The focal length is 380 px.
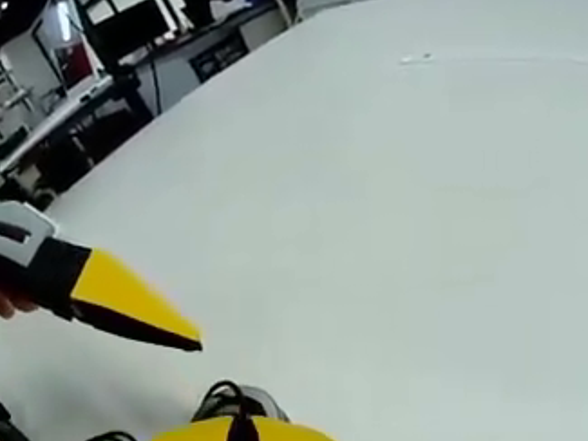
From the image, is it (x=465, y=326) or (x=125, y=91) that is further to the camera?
(x=125, y=91)

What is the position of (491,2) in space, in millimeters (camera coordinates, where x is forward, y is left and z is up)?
(551, -374, 393)

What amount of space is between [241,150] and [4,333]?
30.0cm

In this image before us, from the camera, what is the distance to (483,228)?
7.72 inches

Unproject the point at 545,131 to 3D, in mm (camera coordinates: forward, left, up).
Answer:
(239, -192, 67)

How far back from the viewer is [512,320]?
0.489ft

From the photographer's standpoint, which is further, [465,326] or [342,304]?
[342,304]

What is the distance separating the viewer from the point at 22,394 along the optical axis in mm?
205

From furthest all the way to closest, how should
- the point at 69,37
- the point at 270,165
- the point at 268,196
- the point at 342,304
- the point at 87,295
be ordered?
the point at 69,37 → the point at 270,165 → the point at 268,196 → the point at 342,304 → the point at 87,295

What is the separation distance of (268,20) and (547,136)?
2105 millimetres

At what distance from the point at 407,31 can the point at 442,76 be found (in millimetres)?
225

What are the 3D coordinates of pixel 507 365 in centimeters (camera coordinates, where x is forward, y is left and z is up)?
(13.4, -9.1, -5.9)

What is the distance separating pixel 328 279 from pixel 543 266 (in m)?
0.117

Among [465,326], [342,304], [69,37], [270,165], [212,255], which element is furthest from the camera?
[69,37]

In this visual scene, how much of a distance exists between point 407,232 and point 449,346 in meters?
0.078

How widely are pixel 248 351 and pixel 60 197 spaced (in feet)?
1.550

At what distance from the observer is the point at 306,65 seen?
0.543 metres

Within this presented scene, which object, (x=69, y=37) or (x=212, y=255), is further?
(x=69, y=37)

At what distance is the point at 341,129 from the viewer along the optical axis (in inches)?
13.49

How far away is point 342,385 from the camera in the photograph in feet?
0.512

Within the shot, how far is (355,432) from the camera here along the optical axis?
137 millimetres

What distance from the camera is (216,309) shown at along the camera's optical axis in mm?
218

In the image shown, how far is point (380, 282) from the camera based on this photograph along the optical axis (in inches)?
7.66
